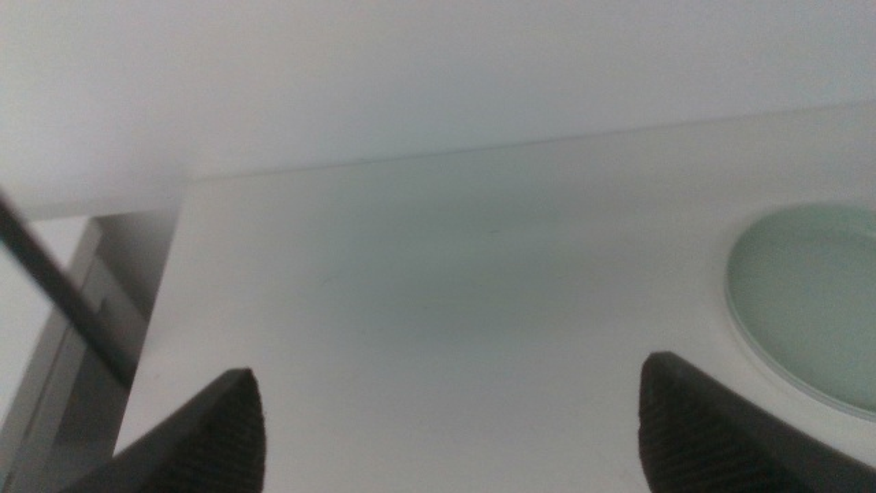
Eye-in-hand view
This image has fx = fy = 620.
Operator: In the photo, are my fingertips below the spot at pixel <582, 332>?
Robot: Yes.
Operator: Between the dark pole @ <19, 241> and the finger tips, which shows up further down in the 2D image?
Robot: In the 2D image, the finger tips appear further down.
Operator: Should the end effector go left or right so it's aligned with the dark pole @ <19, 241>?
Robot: Left, I think.
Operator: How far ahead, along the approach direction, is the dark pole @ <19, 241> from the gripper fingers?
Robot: About 257mm.
